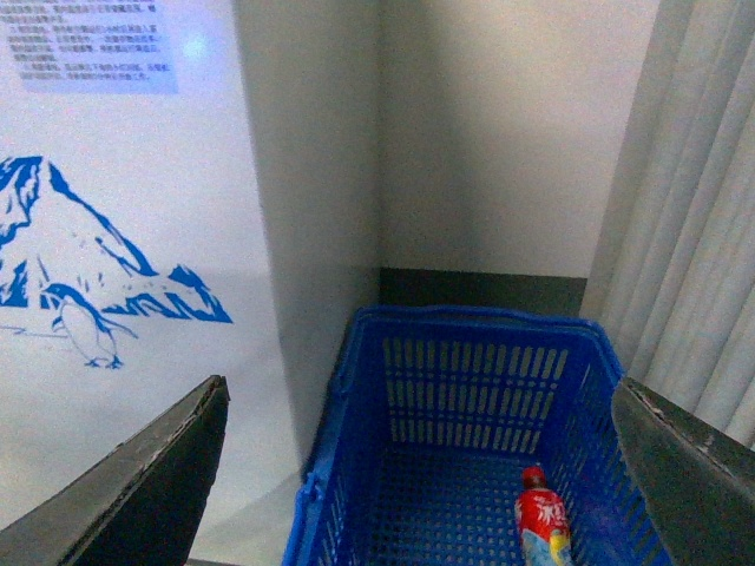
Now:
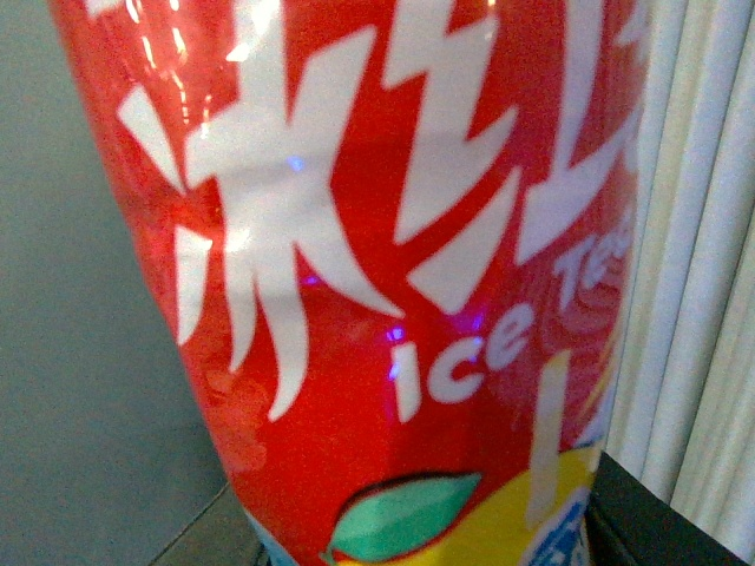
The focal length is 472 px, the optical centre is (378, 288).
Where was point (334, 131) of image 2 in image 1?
out of view
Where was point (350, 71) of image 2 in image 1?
out of view
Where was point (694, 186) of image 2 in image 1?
out of view
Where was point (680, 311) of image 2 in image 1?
out of view
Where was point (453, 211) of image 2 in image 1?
out of view
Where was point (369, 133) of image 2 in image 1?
out of view
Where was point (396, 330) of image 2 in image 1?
out of view
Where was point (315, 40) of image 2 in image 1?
out of view
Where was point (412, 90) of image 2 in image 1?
out of view
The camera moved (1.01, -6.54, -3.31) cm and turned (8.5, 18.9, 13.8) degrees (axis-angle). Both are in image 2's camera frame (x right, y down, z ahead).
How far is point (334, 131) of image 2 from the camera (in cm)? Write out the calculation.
Match in image 1: out of view, so can't triangulate
Estimated depth ≈ 5.1 cm
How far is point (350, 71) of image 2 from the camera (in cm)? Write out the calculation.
Match in image 1: out of view, so can't triangulate
Estimated depth ≈ 4.9 cm
